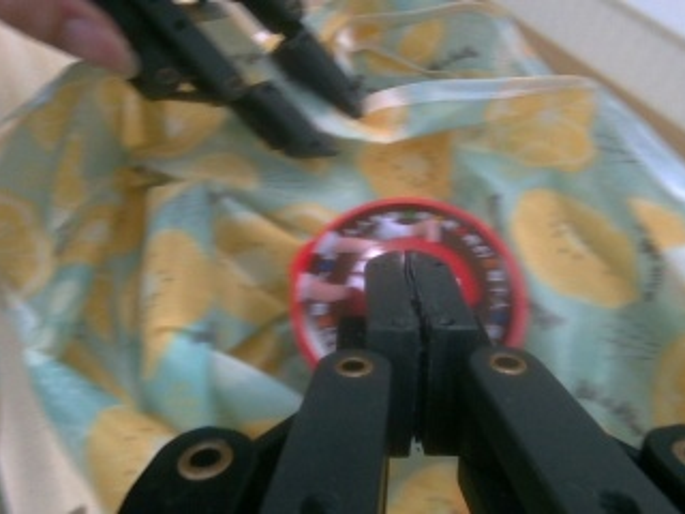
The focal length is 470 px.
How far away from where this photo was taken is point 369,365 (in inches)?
2.66

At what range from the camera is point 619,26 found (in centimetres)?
19.1

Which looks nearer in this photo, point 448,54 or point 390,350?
point 390,350

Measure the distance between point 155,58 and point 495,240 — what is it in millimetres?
123

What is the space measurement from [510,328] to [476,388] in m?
0.044

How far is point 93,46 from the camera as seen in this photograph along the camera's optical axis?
0.143 m

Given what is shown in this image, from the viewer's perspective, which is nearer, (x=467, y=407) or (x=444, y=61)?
(x=467, y=407)

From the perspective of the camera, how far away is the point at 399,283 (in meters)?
0.087

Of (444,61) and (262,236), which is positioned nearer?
(262,236)

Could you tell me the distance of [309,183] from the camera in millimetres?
198

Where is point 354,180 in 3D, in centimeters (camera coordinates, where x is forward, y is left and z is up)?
(19.7, -0.5, 3.2)

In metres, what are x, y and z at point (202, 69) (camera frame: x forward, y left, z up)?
(0.156, 0.046, 0.062)

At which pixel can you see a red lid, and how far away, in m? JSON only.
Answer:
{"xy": [337, 266], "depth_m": 0.125}

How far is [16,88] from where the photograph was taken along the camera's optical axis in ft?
0.934

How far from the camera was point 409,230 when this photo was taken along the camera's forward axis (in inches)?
5.37

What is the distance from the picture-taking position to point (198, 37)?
0.154 metres

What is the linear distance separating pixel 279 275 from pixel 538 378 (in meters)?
0.129

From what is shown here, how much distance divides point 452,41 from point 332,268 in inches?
5.98
